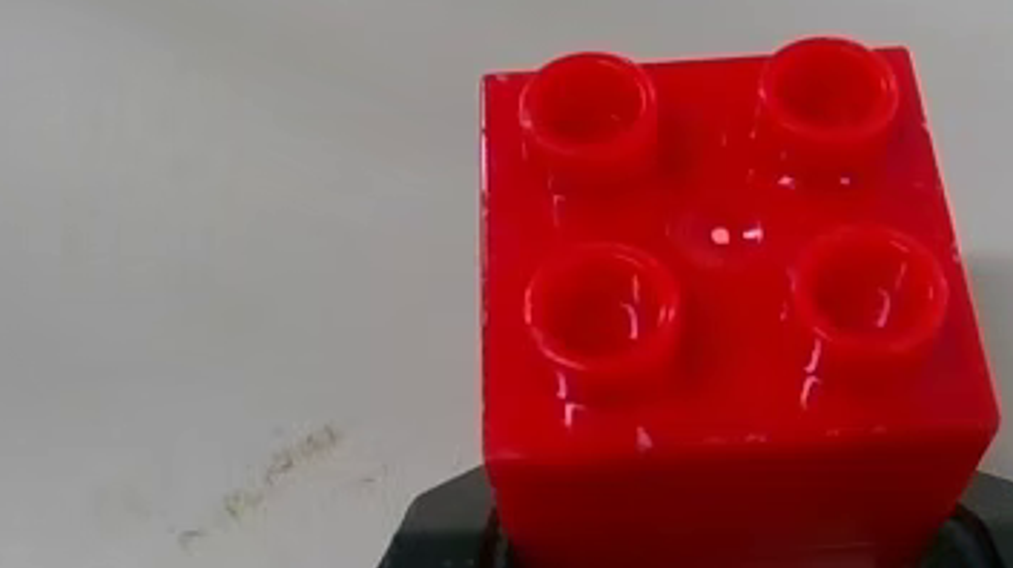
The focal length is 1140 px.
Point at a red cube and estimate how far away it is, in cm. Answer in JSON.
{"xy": [741, 388], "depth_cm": 7.0}
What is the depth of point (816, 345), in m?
0.069
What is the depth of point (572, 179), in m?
0.076
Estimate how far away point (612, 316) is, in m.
0.072
